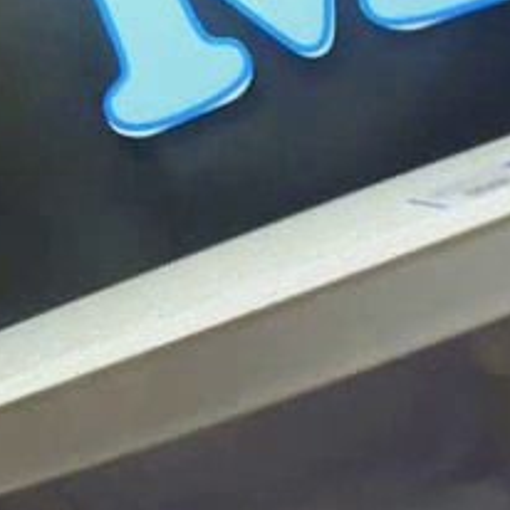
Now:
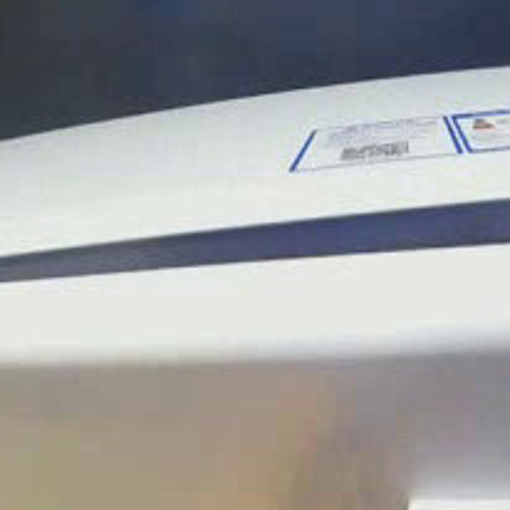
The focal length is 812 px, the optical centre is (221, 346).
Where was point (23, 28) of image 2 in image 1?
[25, 203]
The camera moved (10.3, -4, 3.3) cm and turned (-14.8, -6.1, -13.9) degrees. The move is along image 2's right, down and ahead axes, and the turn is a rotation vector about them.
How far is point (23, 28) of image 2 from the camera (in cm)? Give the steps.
Match in image 1: (25, 203)
Lens distortion: too large to triangulate
Depth ~ 51.5 cm
